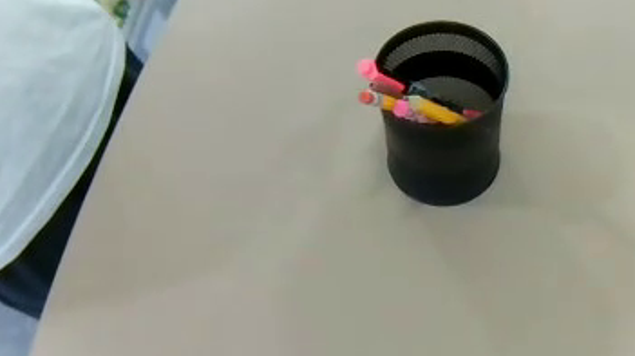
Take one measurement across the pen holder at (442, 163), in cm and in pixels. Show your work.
Real size ≈ 12.5 cm
Edges: (442, 22), (442, 205)
Apparent size = 205 − 22 = 183 px
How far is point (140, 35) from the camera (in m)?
1.662
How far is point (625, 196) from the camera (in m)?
0.450
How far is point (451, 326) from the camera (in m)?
0.429
